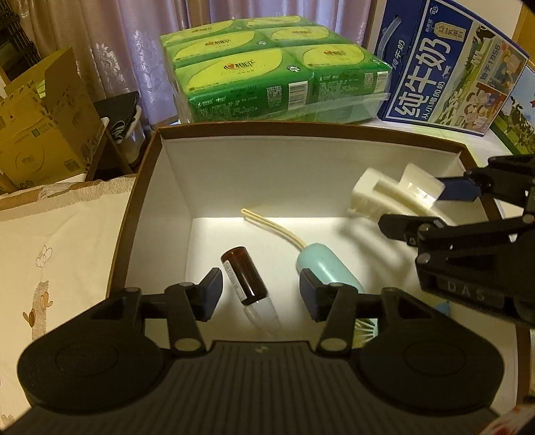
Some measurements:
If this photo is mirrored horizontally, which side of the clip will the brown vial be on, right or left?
right
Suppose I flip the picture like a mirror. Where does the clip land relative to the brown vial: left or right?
left
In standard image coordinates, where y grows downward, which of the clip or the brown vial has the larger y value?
the brown vial
